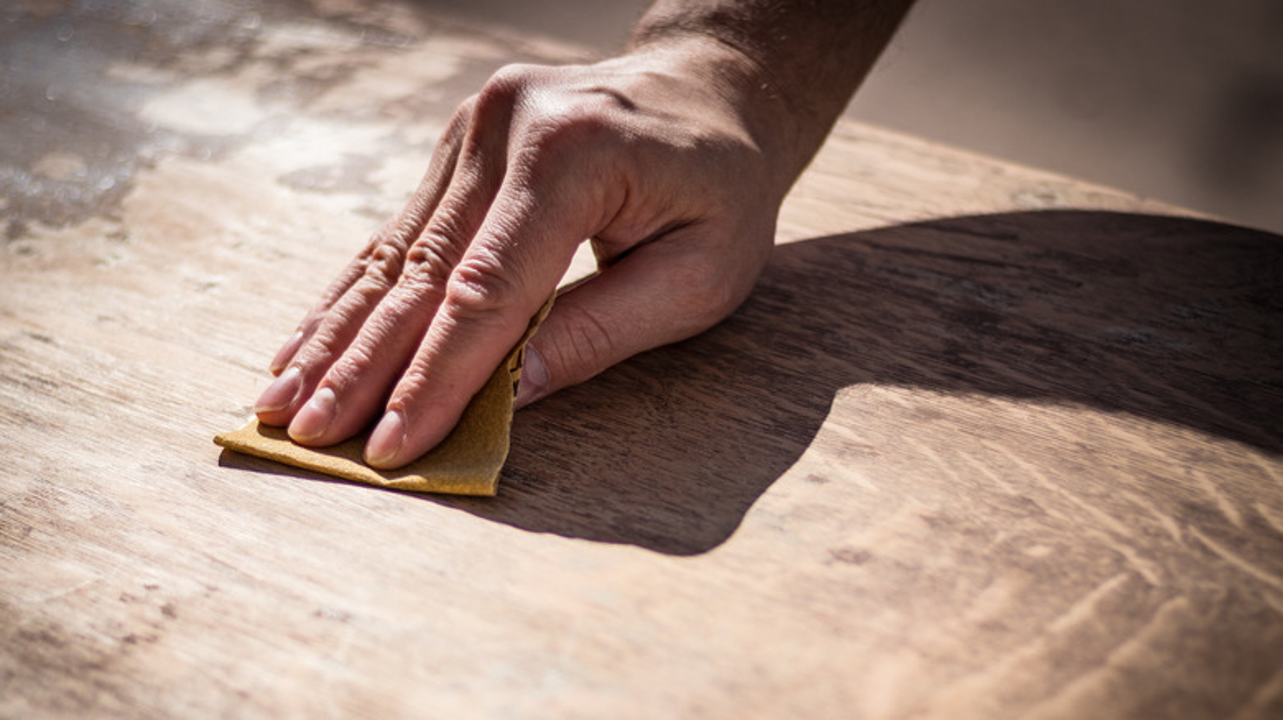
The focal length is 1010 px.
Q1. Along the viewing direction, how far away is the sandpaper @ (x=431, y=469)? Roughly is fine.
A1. About 12 in from the camera.

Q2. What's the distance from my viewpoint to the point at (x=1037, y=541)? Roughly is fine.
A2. It's 11 in away.

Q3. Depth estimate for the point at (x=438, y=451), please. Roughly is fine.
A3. Roughly 13 in from the viewpoint.

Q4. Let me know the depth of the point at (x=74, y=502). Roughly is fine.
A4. 12 in from the camera.

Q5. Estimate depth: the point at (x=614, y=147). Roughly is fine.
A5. 13 in, roughly.

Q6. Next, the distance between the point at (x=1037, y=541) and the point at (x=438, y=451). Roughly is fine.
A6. Just about 7 in.

